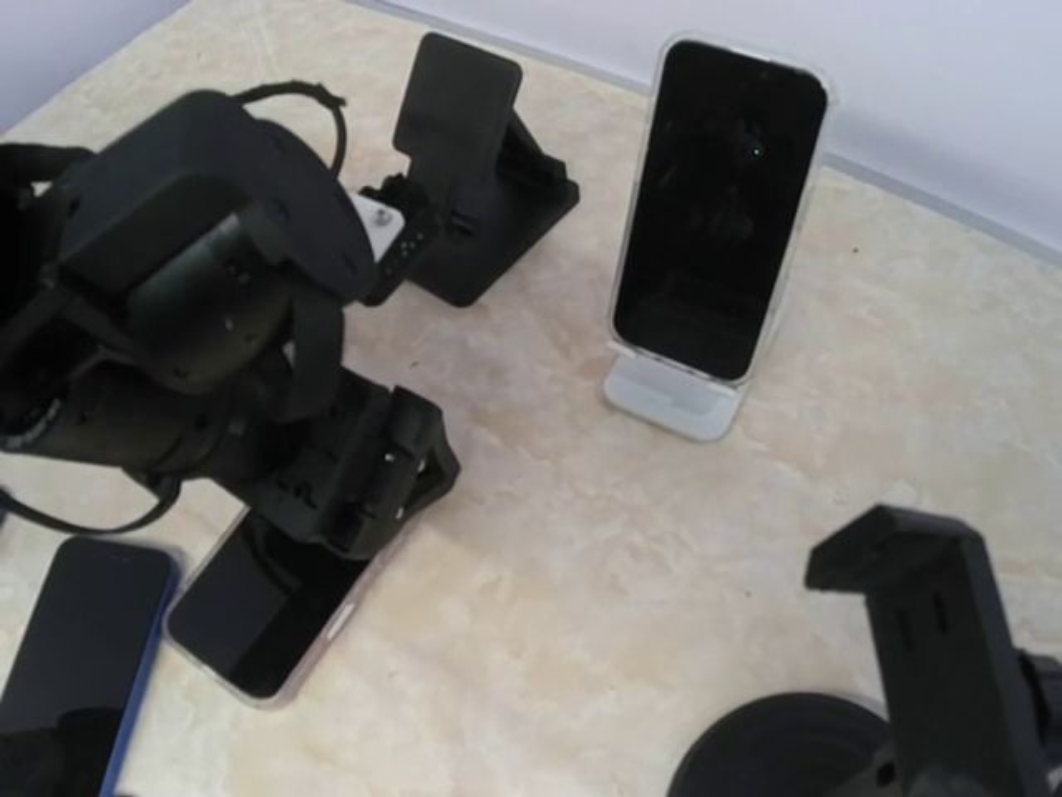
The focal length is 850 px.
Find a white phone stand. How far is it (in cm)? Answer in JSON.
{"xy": [694, 405], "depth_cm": 41.4}
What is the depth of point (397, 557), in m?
0.388
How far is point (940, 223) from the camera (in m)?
0.484
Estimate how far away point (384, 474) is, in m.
0.323
